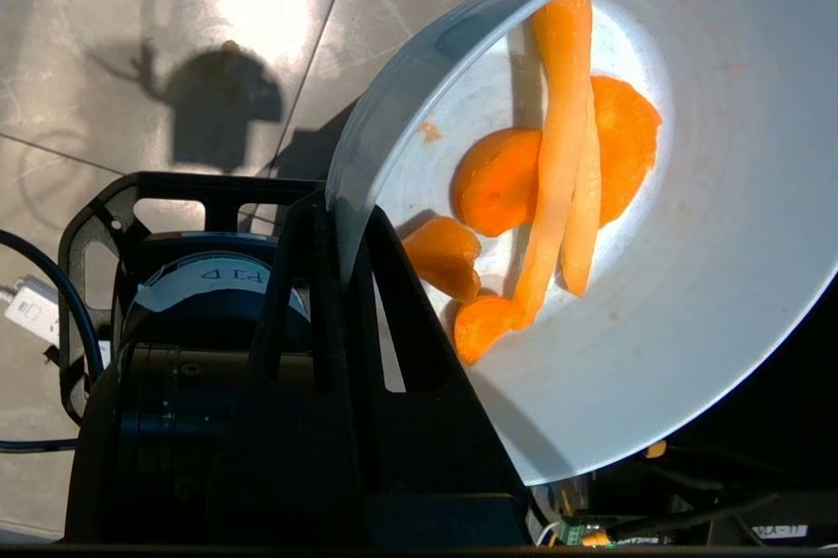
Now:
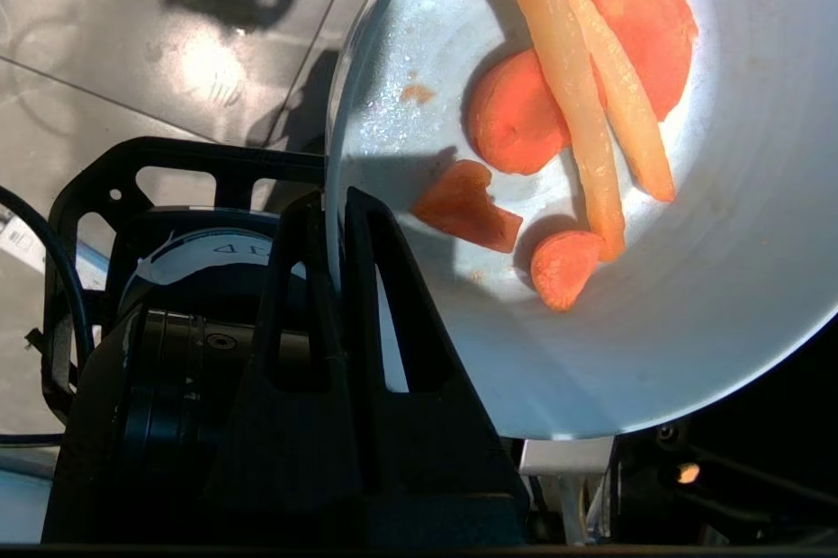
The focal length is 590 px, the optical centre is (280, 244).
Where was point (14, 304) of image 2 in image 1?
[22, 379]
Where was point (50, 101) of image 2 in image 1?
[56, 175]
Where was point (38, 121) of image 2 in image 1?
[45, 194]
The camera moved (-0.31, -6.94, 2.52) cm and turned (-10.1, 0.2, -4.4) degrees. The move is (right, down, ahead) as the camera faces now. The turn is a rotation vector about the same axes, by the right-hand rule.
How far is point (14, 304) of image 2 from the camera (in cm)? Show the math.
In image 1: (22, 379)
Lens distortion: small
With the camera's turn undone = (22, 379) rotated by (10.1, -0.2, 4.4) degrees = (20, 253)
Parallax in y = 253 - 304 = -51 px
Pixels from centre = 253 - 244 = 9 px
Depth = (focal length * move down - pixels from centre * move ahead) / parallax = (590 * (-6.94) - 9 * 2.52) / (-51) = (-4094.6 - 22.68) / (-51) = -4117.28 / (-51) = 80.7 cm
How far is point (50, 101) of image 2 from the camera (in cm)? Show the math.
In image 1: (56, 175)
Lens distortion: small
With the camera's turn undone = (56, 175) rotated by (10.1, -0.2, 4.4) degrees = (55, 48)
Parallax in y = 48 - 101 = -53 px
Pixels from centre = 48 - 244 = -196 px
Depth = (focal length * move down - pixels from centre * move ahead) / parallax = (590 * (-6.94) - (-196) * 2.52) / (-53) = (-4094.6 - (-493.92)) / (-53) = -3600.68 / (-53) = 67.9 cm
